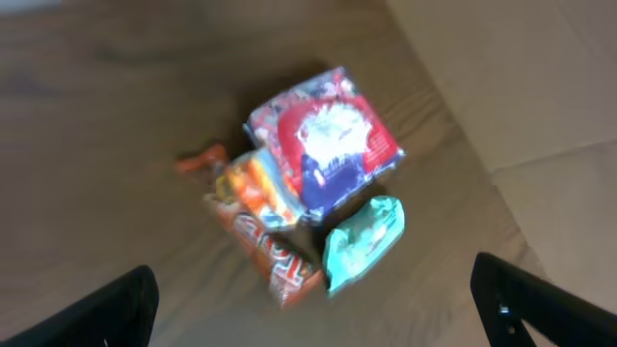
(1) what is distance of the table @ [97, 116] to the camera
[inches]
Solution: About 12 inches.
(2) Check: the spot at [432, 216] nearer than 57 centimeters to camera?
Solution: Yep.
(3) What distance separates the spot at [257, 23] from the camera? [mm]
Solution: About 390 millimeters.
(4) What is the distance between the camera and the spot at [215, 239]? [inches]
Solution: About 12 inches.
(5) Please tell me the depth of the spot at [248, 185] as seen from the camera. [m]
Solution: About 0.29 meters.
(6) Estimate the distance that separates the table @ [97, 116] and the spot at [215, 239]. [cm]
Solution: About 17 centimeters.
